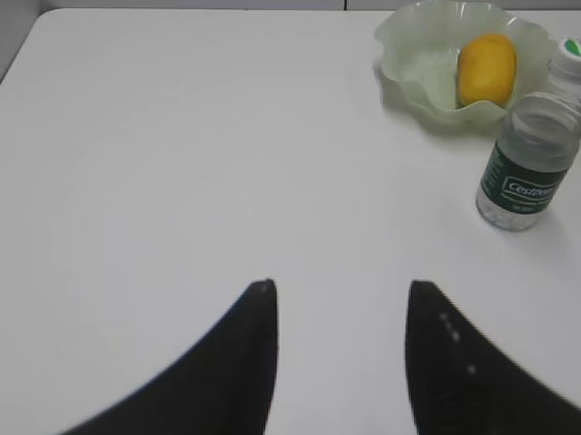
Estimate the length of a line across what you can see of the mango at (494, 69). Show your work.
True span ≈ 5.9 cm
Endpoints: (459, 68), (515, 70)
Span in pixels = √((515 - 459)² + (70 - 68)²) = 56 px
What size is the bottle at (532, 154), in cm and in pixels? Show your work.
True span ≈ 16.7 cm
Endpoints: (504, 228), (579, 38)
Span in pixels = √((579 - 504)² + (228 - 38)²) = 204 px
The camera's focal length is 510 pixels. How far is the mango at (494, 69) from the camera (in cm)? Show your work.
Depth = focal length × true span / span in pixels = 510 × 5.9 / 56 = 53.7 cm
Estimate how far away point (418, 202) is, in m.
0.464
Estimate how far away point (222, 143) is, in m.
0.500
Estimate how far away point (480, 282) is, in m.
0.409
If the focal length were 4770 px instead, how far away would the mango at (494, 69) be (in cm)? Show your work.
Depth = focal length × true span / span in pixels = 4770 × 5.9 / 56 = 502.6 cm
